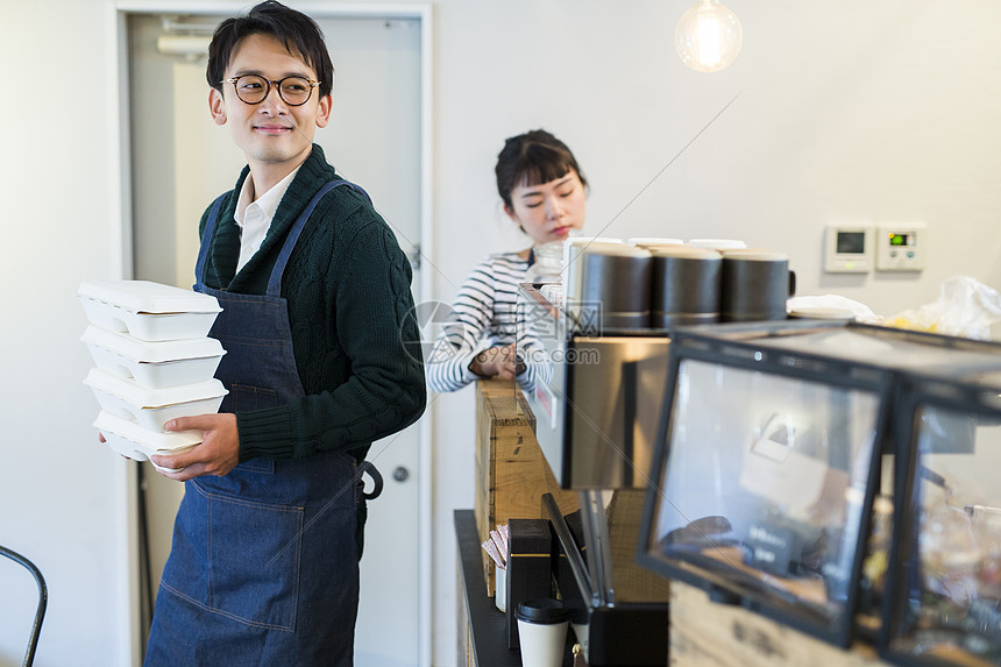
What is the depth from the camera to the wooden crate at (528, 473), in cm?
136.0
